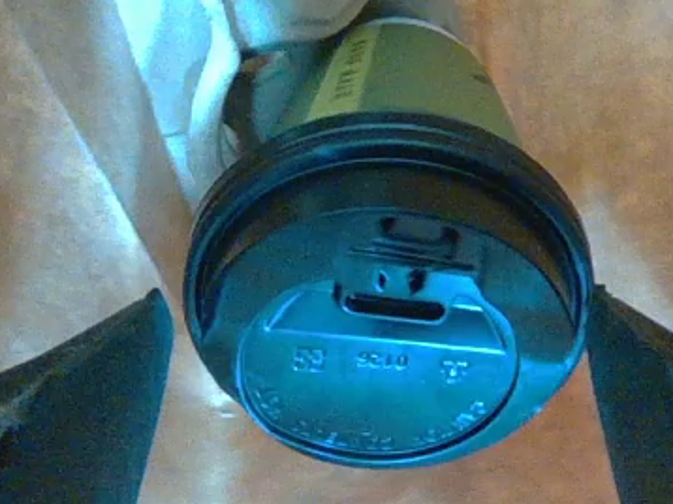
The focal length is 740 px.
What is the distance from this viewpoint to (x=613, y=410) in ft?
0.424

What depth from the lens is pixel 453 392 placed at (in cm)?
13.5

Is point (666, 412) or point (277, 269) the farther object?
point (277, 269)

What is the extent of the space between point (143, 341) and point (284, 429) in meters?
0.031

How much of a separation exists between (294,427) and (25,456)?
2.16 inches

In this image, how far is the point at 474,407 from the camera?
0.448 feet

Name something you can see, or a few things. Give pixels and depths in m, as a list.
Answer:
- single takeout coffee (388, 328): 0.130 m

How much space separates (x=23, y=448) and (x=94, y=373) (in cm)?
2.2

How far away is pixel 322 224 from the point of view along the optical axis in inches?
4.80

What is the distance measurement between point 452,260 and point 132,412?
0.062m

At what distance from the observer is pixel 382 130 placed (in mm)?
129

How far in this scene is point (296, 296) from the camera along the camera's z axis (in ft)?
0.423

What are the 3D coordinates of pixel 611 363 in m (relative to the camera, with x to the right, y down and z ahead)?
(0.050, 0.020, 0.130)

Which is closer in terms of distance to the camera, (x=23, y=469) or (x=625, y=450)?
(x=23, y=469)

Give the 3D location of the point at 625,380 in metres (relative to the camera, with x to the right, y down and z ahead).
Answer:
(0.049, 0.022, 0.122)

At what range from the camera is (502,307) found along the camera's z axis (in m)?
0.126

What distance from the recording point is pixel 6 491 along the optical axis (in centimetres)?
9.3
